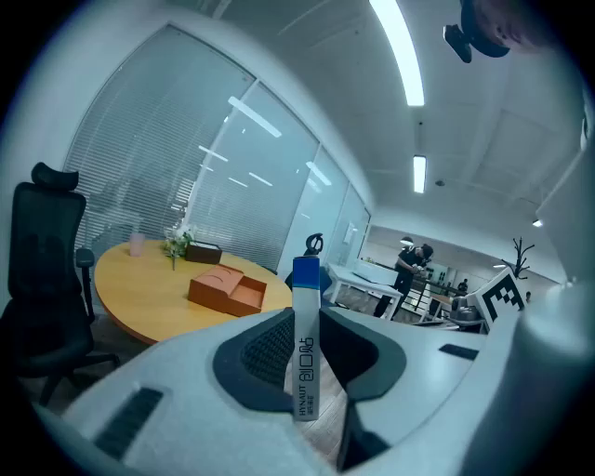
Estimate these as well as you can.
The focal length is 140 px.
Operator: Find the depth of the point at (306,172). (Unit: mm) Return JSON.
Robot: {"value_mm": 1689}
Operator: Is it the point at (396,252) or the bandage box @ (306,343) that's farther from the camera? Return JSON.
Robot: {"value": "point at (396,252)"}
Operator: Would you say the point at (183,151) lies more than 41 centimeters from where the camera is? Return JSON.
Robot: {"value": true}
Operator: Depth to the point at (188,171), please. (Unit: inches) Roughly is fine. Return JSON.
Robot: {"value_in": 33}
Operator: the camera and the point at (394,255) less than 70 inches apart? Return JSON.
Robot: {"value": false}
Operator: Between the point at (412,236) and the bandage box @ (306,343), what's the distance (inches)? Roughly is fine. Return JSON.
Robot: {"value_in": 180}
